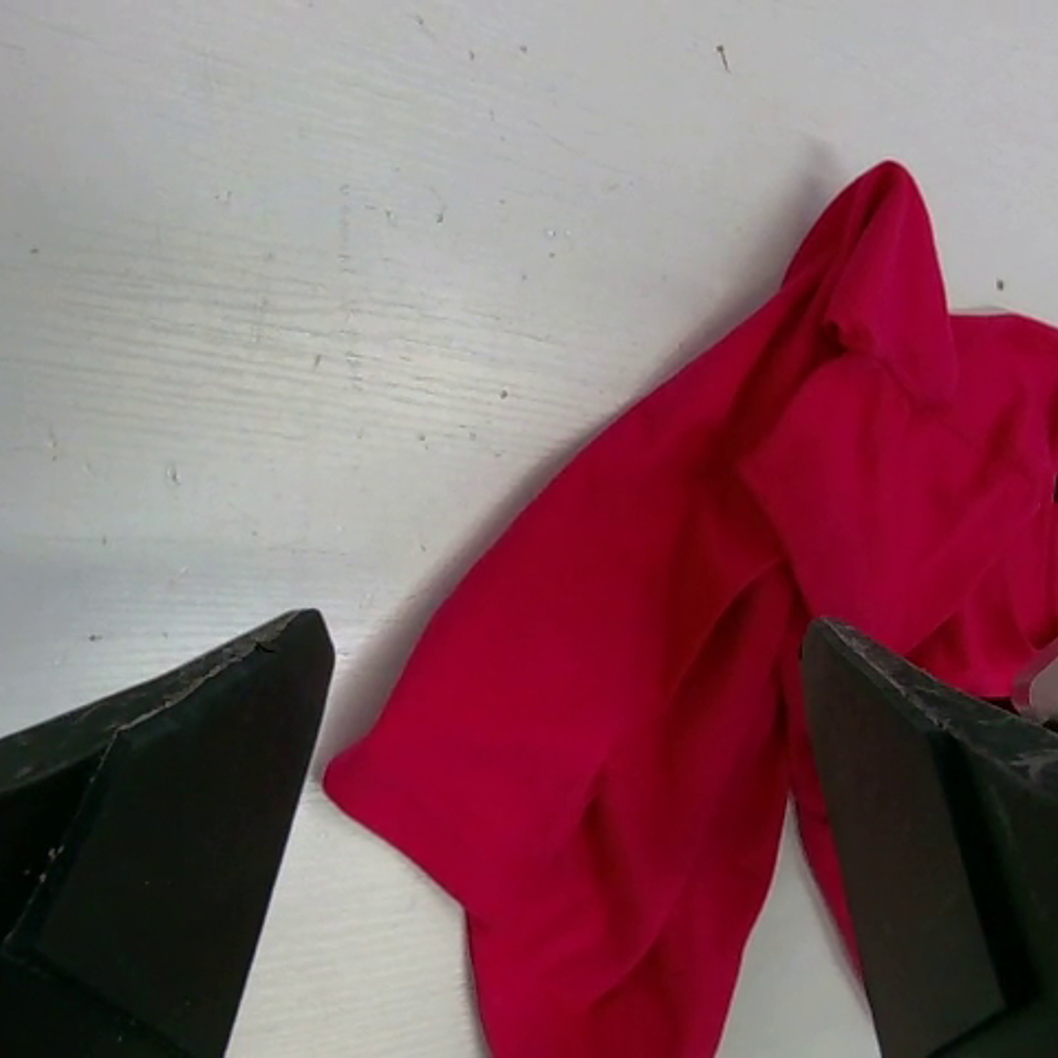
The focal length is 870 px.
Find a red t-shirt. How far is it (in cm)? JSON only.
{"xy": [587, 750], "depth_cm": 32.6}
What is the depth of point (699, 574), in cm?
34.3
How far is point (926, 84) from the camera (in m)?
0.40
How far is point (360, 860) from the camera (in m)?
0.30
